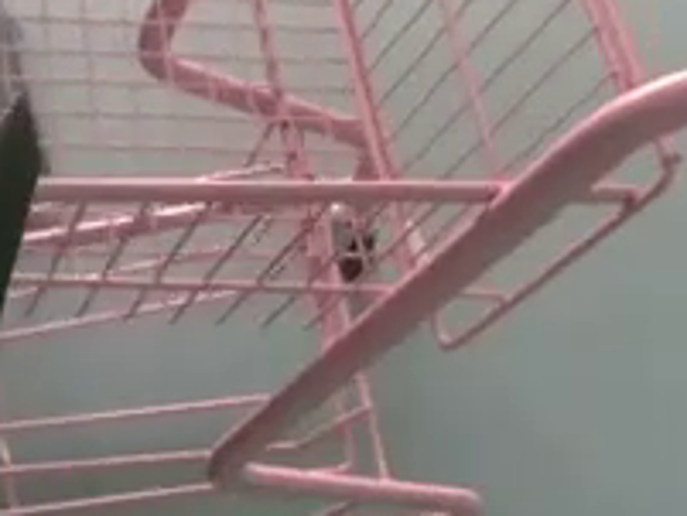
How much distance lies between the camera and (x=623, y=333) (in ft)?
4.713

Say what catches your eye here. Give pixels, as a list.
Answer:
- cart (309, 210)

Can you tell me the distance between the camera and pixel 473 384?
135.5 centimetres

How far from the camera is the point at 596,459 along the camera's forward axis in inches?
53.26

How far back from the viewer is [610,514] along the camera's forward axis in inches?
52.29
